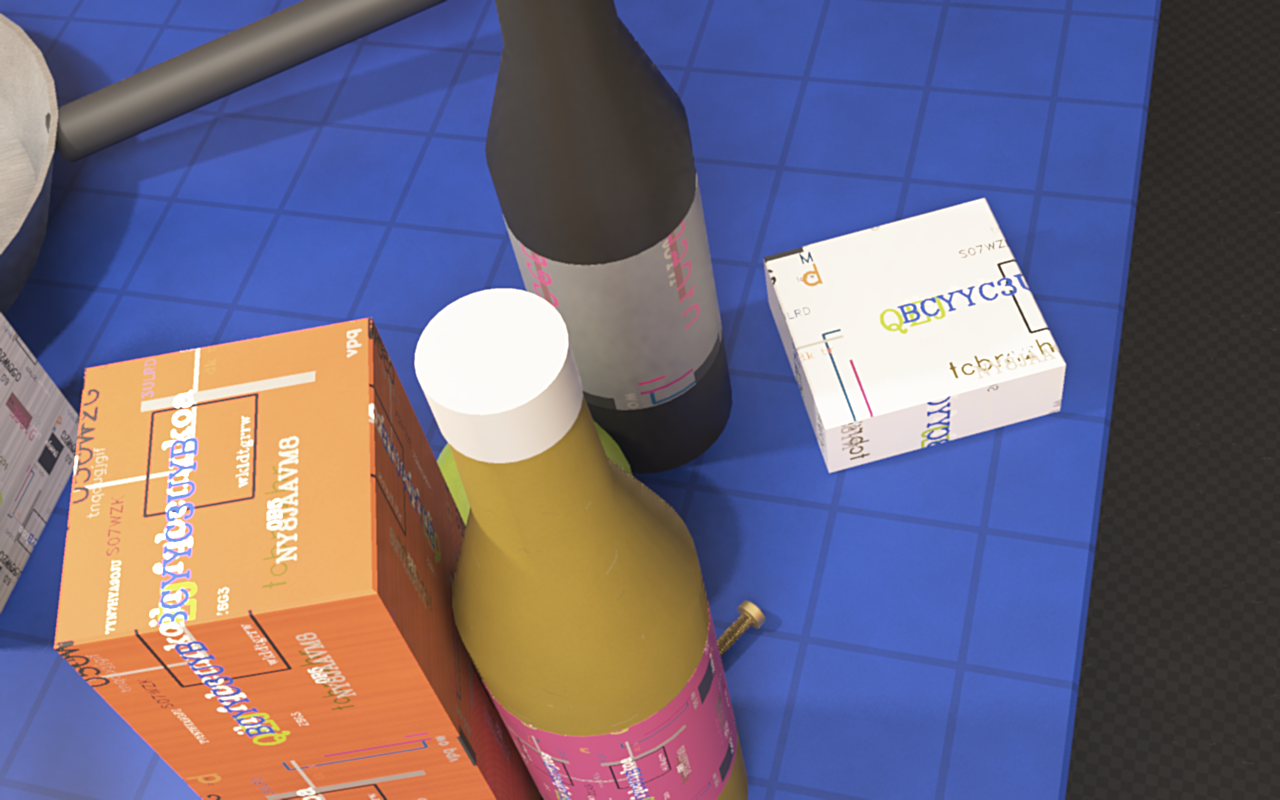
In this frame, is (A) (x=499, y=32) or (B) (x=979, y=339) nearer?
(B) (x=979, y=339)

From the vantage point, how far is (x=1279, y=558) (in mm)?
1516

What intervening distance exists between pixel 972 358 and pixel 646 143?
6.02 inches

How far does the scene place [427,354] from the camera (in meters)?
0.311

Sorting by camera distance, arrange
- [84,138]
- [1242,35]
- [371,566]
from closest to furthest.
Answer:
[371,566] < [84,138] < [1242,35]

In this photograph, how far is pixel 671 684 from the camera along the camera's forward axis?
0.384 m

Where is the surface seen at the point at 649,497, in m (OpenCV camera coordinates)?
(0.002, 0.023, 0.372)

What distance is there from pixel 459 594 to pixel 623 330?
14.3cm

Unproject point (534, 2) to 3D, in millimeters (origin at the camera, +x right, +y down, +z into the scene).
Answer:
(-27, -101, 410)

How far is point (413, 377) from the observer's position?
1.980ft

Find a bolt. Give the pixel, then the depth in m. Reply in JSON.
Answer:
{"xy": [741, 625], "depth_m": 0.518}

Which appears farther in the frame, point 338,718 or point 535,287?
point 535,287

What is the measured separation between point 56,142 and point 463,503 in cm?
27.0

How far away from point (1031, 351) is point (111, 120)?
37.1 cm

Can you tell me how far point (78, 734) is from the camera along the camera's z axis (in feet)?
1.762

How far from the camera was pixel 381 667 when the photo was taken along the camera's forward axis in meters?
0.343

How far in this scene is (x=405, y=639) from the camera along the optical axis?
1.103 ft

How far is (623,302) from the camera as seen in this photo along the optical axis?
48.6cm
